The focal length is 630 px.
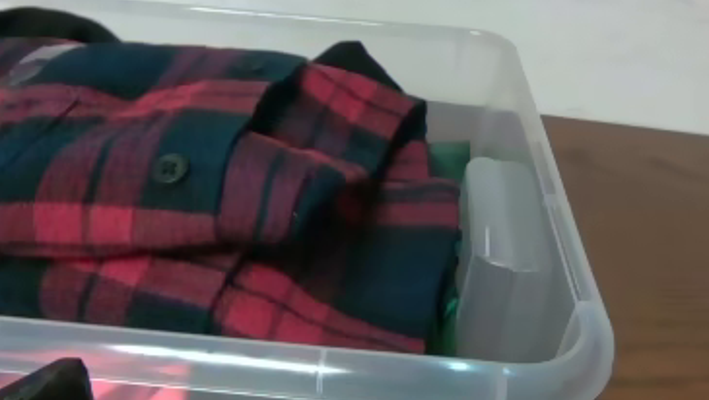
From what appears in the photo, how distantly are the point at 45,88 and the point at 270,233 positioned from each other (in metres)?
0.110

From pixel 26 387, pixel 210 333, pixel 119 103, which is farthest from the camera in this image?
pixel 119 103

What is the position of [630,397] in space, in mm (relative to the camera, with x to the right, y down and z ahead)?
(139, 99, 309)

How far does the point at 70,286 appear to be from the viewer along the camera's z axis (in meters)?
0.189

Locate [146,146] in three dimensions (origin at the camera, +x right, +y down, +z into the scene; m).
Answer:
(-0.062, -0.016, 0.193)

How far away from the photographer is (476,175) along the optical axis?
277 millimetres

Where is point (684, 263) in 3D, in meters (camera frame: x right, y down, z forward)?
(0.220, 0.042, 0.404)

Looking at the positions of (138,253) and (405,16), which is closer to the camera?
(138,253)

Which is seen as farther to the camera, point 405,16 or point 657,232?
point 405,16

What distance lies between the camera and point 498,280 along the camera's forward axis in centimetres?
22.5

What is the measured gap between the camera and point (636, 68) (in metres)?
0.548

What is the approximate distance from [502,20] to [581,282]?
0.430 m

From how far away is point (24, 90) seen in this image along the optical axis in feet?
0.758

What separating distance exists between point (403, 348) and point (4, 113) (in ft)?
0.502

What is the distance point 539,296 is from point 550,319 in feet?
0.076

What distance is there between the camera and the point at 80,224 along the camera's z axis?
0.608 feet

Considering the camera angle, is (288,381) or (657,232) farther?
(657,232)

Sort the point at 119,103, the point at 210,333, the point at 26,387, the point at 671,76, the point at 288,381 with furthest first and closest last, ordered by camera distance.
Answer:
the point at 671,76, the point at 119,103, the point at 210,333, the point at 288,381, the point at 26,387

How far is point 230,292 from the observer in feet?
0.605

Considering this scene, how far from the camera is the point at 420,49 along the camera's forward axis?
36.1cm

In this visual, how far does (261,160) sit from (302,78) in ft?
0.235

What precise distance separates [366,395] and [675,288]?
0.321 m

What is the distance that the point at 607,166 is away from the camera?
0.513m
